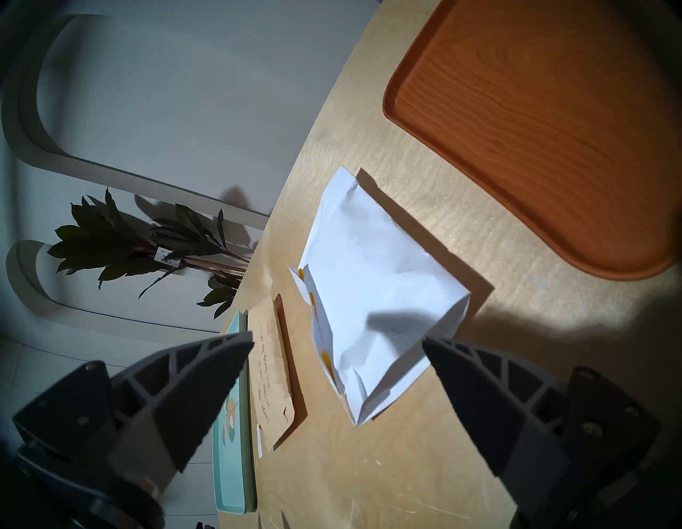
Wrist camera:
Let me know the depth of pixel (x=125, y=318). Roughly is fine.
76 in
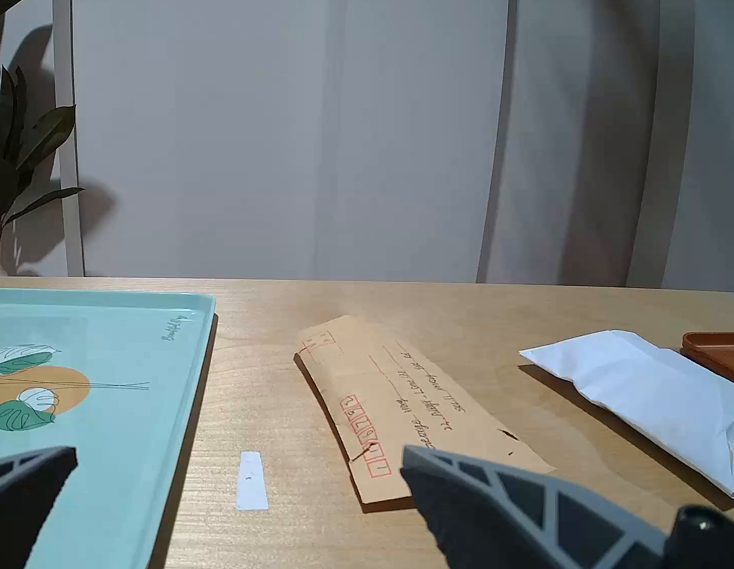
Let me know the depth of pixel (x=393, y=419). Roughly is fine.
10 in
